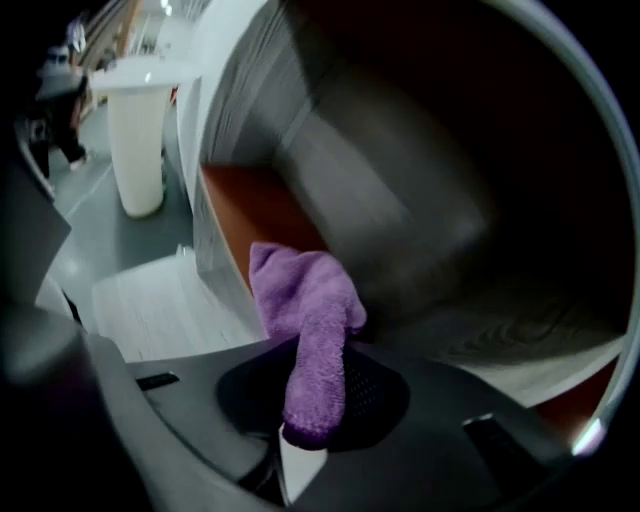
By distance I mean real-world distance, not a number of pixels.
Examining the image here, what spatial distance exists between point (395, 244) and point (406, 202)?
0.05m

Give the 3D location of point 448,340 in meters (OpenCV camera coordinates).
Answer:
(0.162, 0.108, 0.140)

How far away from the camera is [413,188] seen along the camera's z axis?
13.2 centimetres

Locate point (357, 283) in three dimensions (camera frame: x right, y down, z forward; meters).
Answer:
(0.051, 0.039, 0.202)

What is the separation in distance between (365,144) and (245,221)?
0.548 feet

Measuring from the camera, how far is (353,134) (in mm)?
154

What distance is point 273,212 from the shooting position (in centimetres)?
19.5

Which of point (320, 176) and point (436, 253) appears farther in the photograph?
point (320, 176)

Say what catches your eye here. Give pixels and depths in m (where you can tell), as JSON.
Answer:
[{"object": "cloth", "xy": [305, 299]}, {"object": "red floor", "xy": [246, 210], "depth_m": 0.169}]

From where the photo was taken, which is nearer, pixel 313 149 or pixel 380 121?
pixel 380 121

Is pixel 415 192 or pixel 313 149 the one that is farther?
pixel 313 149

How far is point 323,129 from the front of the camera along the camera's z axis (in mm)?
176

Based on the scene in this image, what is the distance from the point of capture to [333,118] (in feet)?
0.53

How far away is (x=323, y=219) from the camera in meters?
0.21

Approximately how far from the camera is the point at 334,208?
0.20 m

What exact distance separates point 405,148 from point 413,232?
90 millimetres

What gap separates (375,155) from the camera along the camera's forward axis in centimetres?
14.7

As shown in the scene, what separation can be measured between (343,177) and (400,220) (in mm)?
90
